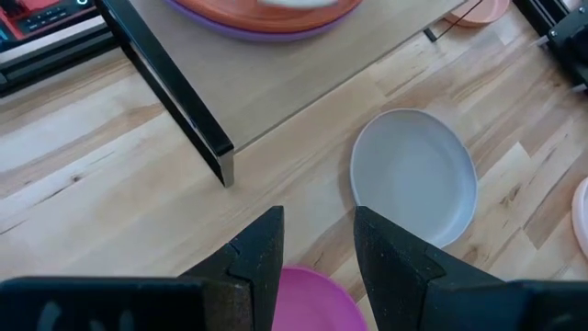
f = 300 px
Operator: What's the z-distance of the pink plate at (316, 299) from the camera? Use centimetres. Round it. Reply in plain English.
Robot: It's roughly 33 centimetres from the lens.
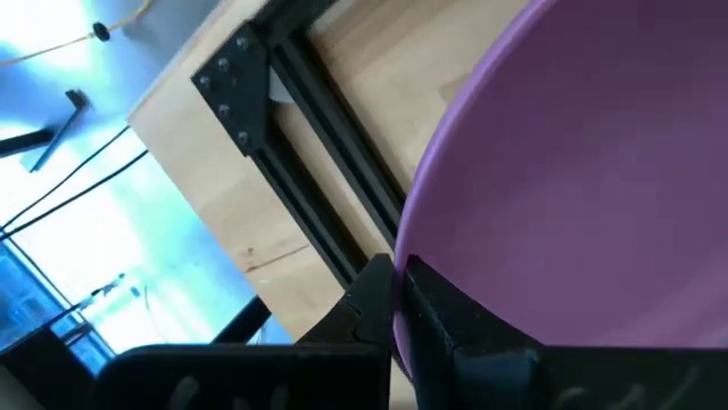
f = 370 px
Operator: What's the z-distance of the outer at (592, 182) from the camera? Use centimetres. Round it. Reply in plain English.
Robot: It's roughly 12 centimetres from the lens.
